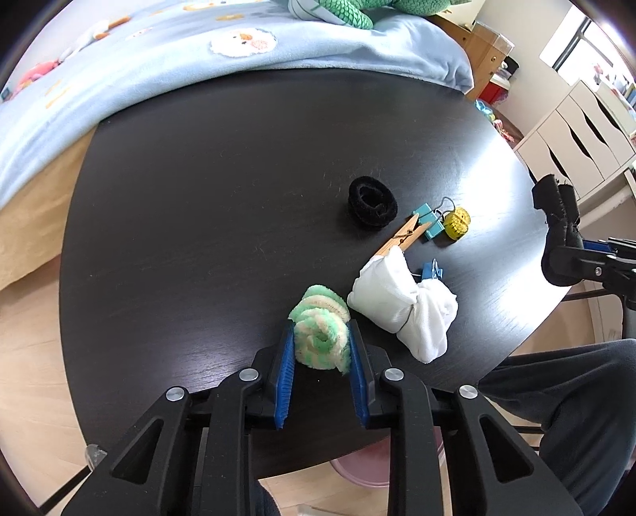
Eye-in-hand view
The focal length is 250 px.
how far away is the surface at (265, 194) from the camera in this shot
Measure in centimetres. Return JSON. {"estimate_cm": 16.5}
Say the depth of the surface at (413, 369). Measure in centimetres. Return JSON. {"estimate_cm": 14.1}
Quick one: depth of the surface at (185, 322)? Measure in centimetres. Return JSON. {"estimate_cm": 12.8}
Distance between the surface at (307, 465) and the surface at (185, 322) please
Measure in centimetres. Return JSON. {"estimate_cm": 11.4}
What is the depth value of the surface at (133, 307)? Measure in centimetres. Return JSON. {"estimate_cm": 12.3}
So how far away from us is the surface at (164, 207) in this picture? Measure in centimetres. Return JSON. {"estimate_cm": 14.9}
